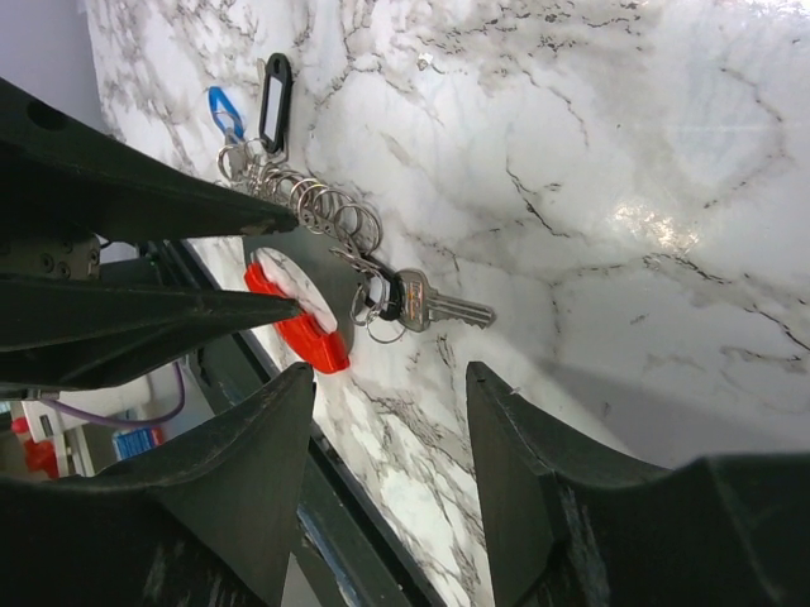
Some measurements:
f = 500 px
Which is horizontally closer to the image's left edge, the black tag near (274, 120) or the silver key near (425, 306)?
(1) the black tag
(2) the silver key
(1) the black tag

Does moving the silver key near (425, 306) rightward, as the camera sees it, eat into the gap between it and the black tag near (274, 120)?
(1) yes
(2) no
(2) no

